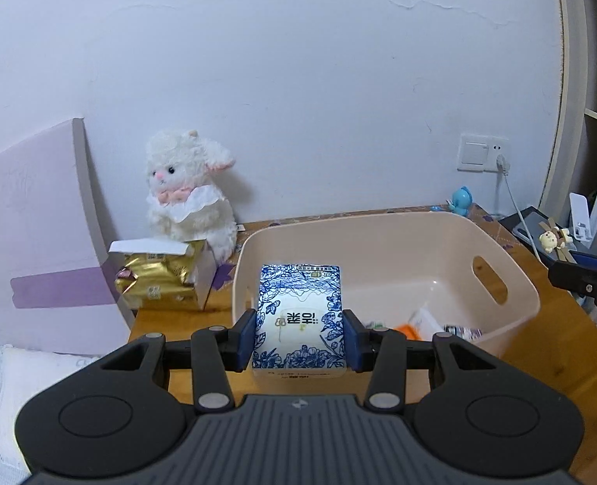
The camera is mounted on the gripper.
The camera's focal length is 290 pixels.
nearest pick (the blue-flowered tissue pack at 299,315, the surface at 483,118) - the blue-flowered tissue pack at 299,315
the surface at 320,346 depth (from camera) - 135 mm
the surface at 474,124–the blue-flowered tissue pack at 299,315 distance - 644 mm
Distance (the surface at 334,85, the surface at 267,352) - 487 mm
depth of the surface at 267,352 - 134 mm
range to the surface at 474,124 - 540 mm
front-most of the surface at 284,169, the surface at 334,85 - the surface at 334,85
